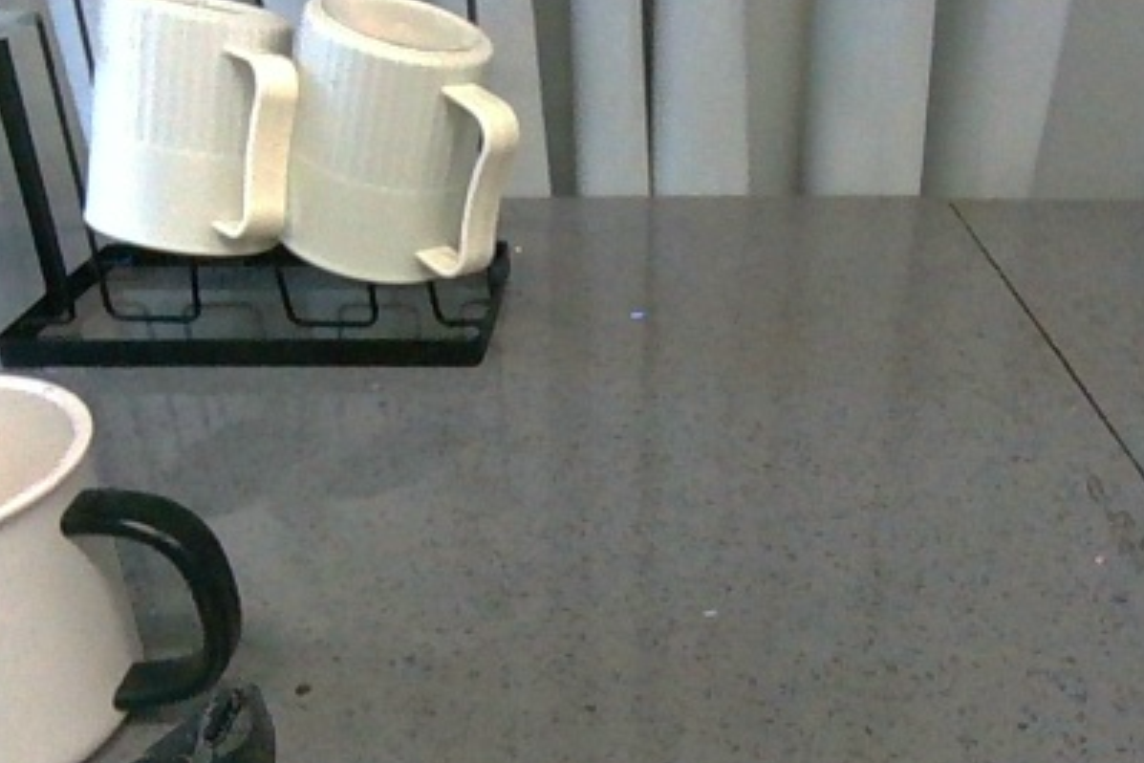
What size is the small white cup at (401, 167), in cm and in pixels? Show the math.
Real size ≈ 11.7 cm
Endpoints: (392, 281), (415, 0)
Size in the image = √((415 − 392)² + (281 − 0)²) = 282 px
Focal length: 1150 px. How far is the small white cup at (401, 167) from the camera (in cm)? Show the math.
Distance = focal length × real size ÷ size in the image = 1150 × 11.7 ÷ 282 = 47.7 cm
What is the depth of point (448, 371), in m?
0.523
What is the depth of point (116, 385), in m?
0.515
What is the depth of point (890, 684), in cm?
33.5
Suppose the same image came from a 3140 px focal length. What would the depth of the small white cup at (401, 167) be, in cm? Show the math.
Distance = focal length × real size ÷ size in the image = 3140 × 11.7 ÷ 282 = 130.3 cm
